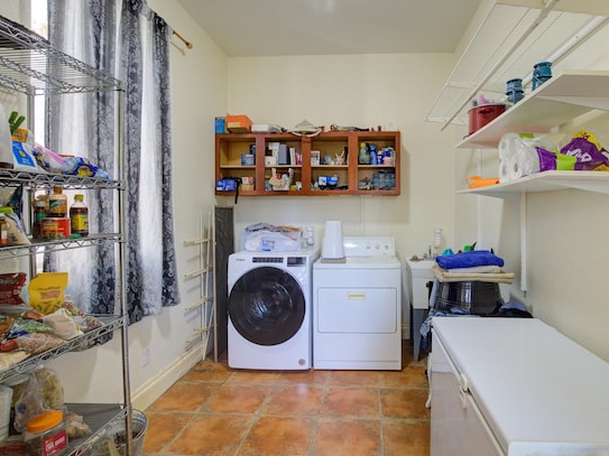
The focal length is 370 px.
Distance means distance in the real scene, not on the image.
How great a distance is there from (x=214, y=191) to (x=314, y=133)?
102 cm

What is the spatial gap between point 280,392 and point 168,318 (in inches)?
35.7

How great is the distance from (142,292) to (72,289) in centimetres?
48

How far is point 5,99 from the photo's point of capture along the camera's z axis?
1.34 meters

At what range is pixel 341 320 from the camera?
274 centimetres

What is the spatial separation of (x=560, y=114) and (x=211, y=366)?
2725mm

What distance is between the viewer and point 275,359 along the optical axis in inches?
108

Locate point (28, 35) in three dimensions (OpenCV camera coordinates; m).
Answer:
(-0.78, -0.55, 1.06)

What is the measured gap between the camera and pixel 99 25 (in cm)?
172

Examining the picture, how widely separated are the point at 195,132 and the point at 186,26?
2.49ft

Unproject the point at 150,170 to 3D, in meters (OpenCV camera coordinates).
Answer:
(-0.92, -0.34, 2.23)

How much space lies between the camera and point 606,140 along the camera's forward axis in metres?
1.18

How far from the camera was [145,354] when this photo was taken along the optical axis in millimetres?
2262

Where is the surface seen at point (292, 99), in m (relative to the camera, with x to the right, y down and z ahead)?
(-0.12, -1.21, 3.47)

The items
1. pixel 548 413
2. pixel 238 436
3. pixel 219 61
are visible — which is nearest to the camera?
pixel 548 413

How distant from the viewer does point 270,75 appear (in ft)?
11.5

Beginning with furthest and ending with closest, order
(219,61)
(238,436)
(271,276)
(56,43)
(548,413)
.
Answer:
(219,61)
(271,276)
(238,436)
(56,43)
(548,413)

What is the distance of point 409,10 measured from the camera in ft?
8.61

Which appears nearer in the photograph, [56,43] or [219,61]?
[56,43]

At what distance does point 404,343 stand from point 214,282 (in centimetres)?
176

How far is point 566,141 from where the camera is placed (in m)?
1.38

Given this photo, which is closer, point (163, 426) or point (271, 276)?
point (163, 426)

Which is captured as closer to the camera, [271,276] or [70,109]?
[70,109]
